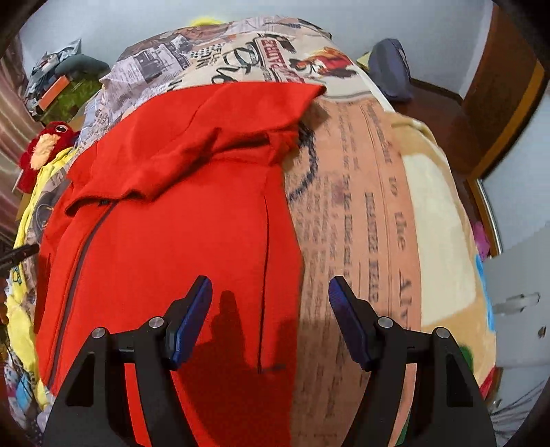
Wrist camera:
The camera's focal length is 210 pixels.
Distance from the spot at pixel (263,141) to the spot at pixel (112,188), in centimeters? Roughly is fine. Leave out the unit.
19

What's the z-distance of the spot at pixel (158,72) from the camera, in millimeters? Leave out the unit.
428

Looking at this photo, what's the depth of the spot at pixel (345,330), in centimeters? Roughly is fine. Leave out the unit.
8

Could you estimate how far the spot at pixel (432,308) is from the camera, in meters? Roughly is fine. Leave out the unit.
0.13

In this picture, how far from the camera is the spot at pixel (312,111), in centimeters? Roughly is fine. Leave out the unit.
27

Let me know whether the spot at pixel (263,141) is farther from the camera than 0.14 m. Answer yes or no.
yes

